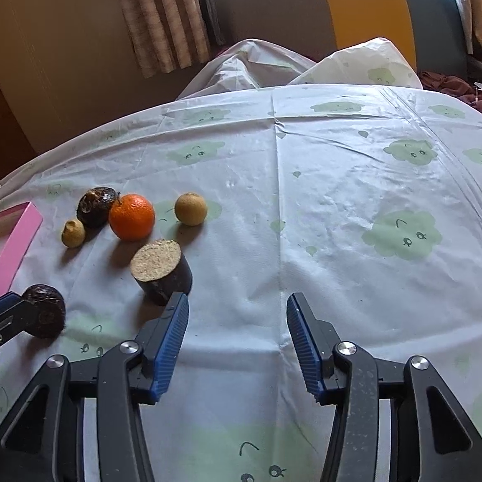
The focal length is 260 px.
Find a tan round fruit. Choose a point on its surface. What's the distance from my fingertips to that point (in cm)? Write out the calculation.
Where the fingertips would meet: pixel (238, 301), depth ≈ 12.9 cm
Tan round fruit: pixel (191, 209), depth ≈ 19.0 cm
Forward = object depth - fingertip depth = 19.0 - 12.9 = 6.1 cm
Right of the fingertips ≈ -3.5 cm
Down from the fingertips ≈ -5.2 cm
Straight-line distance = √(forward² + right² + down²) = √(6.1² + (-3.5)² + (-5.2)²) = 8.7 cm
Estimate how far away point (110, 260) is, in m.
0.195
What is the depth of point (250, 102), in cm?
34.1
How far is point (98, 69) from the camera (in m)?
0.989
